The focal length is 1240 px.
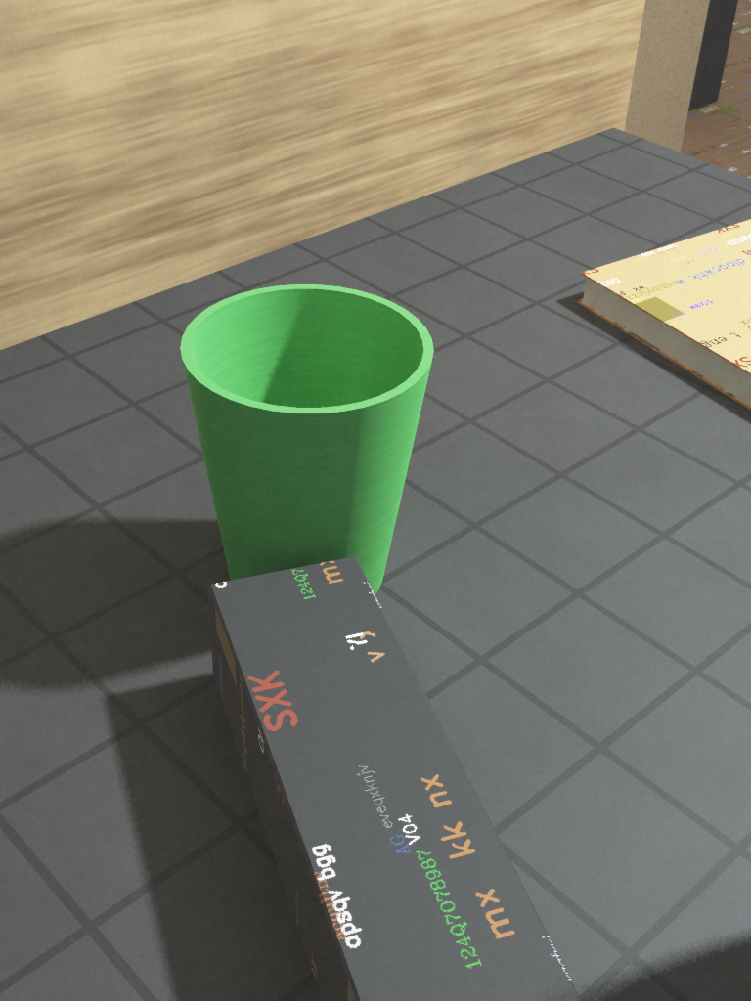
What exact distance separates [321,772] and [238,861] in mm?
44

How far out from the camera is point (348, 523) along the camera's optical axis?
379 millimetres

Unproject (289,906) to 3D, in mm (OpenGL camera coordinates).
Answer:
(-22, -105, -322)

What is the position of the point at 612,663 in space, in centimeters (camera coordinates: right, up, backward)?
(7.6, -5.2, -39.8)

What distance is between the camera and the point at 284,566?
389 mm

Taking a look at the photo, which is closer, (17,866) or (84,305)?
(17,866)

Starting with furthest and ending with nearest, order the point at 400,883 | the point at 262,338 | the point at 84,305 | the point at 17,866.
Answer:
the point at 84,305 → the point at 262,338 → the point at 17,866 → the point at 400,883

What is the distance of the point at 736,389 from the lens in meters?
0.524

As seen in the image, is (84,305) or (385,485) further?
(84,305)

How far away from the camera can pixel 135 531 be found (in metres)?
0.442

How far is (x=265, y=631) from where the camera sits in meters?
0.348

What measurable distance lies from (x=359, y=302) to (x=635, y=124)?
1386 millimetres

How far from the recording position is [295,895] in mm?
311

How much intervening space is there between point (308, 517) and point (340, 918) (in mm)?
132

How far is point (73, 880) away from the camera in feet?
1.070

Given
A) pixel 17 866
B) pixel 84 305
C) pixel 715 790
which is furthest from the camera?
pixel 84 305

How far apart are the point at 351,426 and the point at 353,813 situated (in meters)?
0.110

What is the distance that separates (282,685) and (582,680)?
0.108m

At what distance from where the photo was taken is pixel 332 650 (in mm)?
343

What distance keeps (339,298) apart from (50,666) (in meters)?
0.148

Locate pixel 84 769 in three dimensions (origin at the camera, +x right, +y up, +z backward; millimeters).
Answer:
(-83, -77, -355)

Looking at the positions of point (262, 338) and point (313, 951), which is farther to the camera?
point (262, 338)

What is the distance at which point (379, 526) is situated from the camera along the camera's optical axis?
39.1 cm
